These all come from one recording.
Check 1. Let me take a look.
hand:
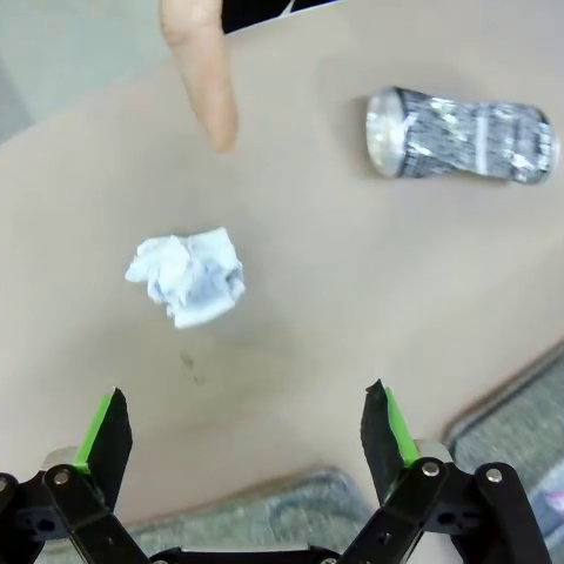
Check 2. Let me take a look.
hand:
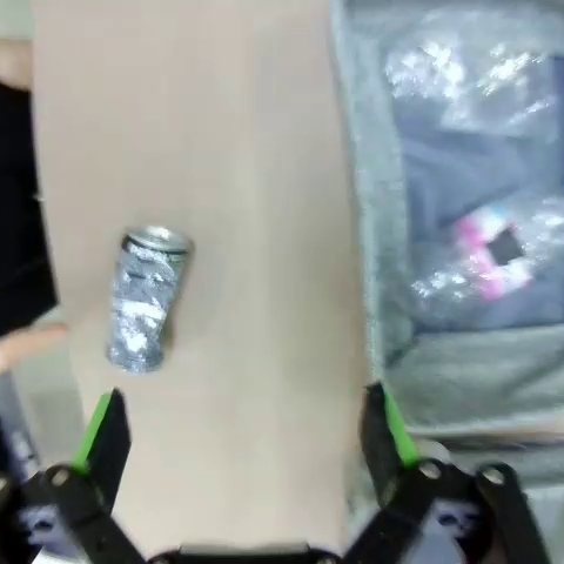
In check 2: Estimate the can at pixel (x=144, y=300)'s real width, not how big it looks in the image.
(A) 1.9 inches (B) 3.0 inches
(A) 1.9 inches
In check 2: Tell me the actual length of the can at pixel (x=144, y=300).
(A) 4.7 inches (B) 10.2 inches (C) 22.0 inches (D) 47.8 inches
(A) 4.7 inches
